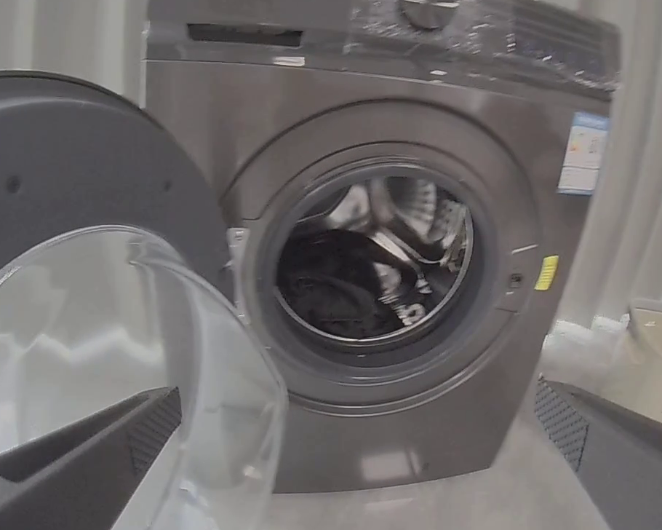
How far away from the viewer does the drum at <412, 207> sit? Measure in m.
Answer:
Around 0.765 meters.
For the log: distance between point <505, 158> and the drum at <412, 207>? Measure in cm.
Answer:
Somewhere around 34.6 centimeters.
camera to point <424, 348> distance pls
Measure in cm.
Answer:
Point <424, 348> sits about 56.0 centimeters away.
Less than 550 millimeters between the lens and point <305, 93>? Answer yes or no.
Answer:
yes
